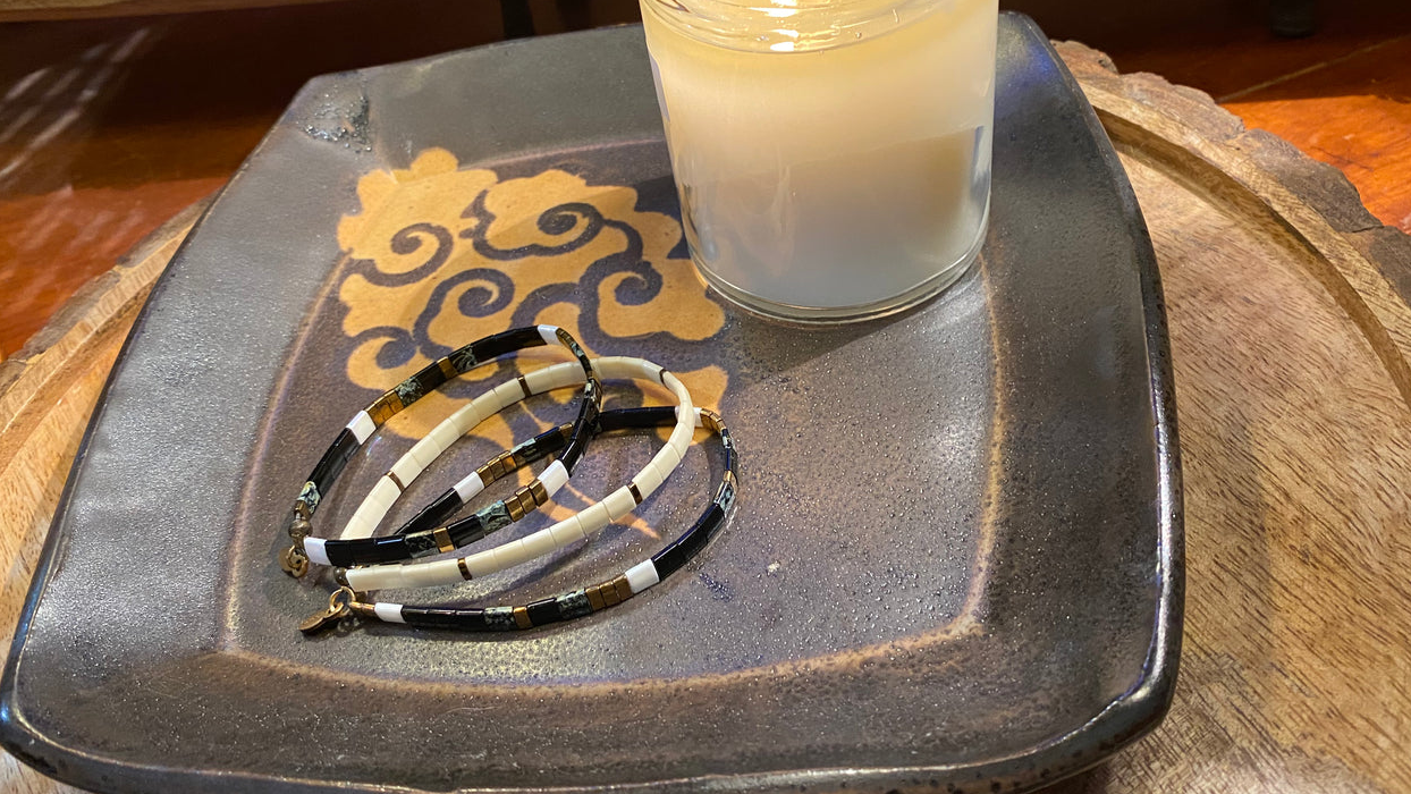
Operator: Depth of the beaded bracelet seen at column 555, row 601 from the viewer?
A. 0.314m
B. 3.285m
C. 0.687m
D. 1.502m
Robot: A.
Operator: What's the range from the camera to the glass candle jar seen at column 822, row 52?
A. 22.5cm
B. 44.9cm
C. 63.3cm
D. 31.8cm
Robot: D.
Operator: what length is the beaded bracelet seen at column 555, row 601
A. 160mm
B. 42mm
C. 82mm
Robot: C.
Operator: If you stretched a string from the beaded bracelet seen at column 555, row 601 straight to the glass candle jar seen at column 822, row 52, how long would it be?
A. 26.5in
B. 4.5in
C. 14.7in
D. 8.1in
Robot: B.
